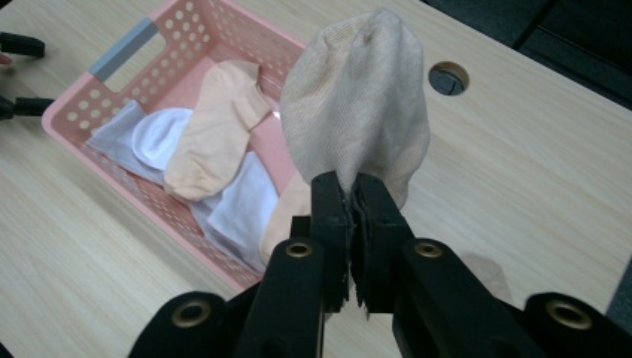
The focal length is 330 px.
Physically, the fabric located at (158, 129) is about 3 inches in length.
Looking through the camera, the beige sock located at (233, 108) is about 15 inches away.
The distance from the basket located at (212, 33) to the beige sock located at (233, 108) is 4 inches.
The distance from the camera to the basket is 15 inches.
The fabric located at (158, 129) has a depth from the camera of 14 inches.
